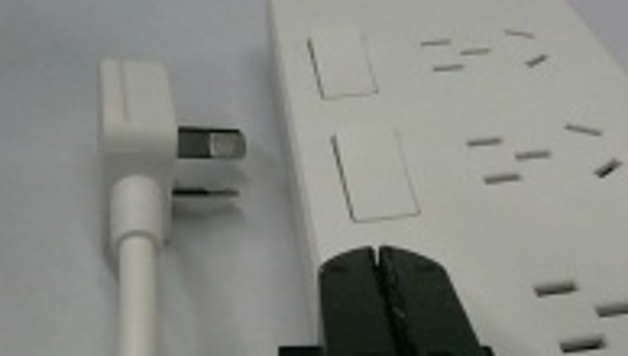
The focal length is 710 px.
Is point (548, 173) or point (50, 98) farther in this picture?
point (50, 98)

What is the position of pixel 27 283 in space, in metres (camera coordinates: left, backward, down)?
(0.068, -0.164, 0.025)

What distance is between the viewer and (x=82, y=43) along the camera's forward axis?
24.8 cm

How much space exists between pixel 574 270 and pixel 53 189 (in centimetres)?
13.4

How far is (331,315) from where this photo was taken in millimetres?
85

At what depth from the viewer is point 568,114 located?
0.539 feet

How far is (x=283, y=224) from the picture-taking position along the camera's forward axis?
6.92 inches

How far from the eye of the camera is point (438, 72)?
180mm

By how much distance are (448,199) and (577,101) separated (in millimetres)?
47

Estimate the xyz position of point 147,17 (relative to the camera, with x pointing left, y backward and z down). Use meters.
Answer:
(0.060, -0.261, -0.057)

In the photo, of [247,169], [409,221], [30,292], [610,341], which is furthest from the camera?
[247,169]

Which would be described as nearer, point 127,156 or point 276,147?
point 127,156

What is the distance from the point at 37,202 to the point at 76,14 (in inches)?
4.05

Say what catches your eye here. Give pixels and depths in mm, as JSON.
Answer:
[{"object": "white power strip", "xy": [603, 199], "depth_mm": 142}]

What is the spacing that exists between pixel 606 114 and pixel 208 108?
112 mm

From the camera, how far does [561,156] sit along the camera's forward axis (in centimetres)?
15.3

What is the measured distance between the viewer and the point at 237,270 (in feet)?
0.539

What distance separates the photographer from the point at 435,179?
0.149 m
